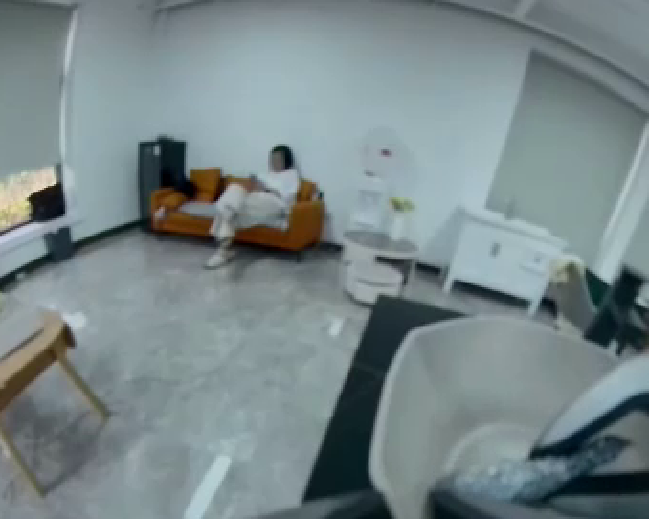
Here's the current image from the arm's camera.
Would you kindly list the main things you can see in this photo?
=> I can see a person on an orange sofa, a black cabinet-like object, a fan, a small round table with yellow flowers, a white cabinet, a wooden-legged piece of furniture, window blinds and a large pale container in the foreground.
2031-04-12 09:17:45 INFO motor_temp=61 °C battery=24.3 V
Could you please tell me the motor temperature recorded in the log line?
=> The motor temperature recorded in the log line is 61 °C.
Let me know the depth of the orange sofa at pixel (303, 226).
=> Estimated at 2.72 m.
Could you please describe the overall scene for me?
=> This is a bright indoor room with plain white walls and a grey floor, seen through a wide-angle lens. Someone is sitting against the far wall, and furniture is arranged around the edges of the room. A large, pale, open container fills much of the lower right foreground.
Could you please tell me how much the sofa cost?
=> I'm sorry, but I can't tell the sofa's price from a photo.
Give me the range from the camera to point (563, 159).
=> 2.26 m from the camera.
